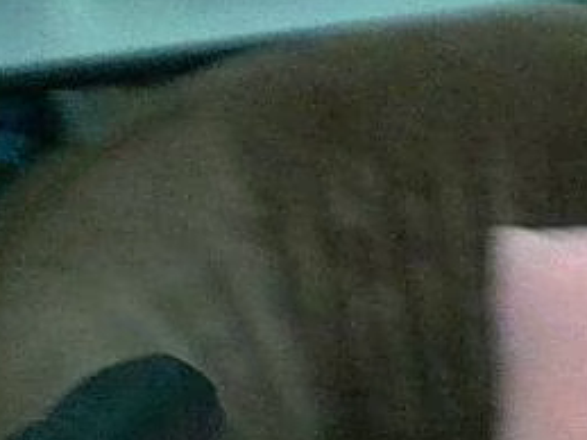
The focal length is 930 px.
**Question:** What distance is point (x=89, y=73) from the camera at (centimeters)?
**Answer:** 88.2 centimeters

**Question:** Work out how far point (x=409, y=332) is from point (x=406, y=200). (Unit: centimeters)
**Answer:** 10.0 centimeters

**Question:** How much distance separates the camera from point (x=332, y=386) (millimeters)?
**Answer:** 717 millimeters

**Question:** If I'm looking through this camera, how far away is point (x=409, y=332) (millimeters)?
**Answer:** 702 millimeters

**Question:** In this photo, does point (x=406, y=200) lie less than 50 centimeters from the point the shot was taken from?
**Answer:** no

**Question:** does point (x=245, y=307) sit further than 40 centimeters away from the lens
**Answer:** yes

